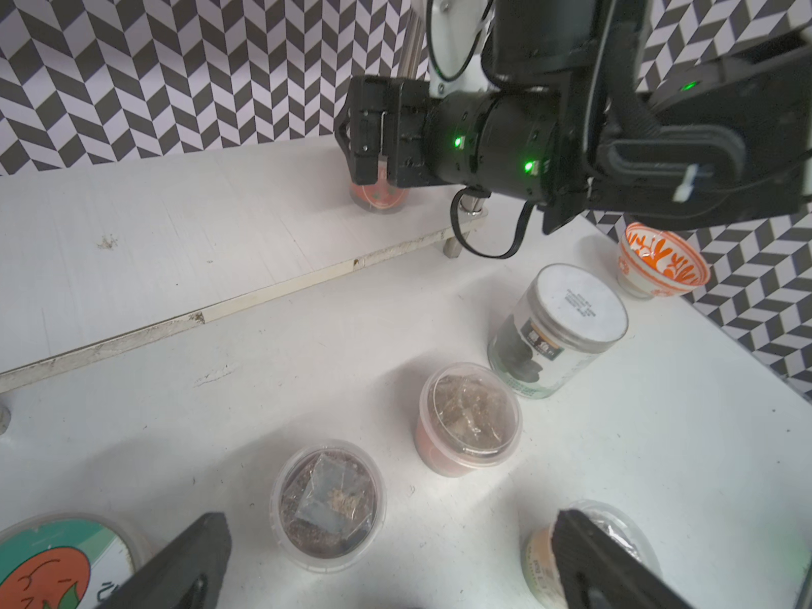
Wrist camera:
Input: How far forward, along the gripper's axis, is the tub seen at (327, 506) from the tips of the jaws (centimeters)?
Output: 7.4
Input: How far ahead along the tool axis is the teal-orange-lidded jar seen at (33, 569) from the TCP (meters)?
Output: 0.024
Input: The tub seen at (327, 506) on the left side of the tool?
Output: Yes
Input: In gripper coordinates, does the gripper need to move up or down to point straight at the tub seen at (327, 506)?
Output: down
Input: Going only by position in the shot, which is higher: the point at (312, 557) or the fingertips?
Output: The fingertips
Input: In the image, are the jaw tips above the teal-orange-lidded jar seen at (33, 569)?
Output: Yes
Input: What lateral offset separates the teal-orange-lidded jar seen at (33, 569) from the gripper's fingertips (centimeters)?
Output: left: 14.7
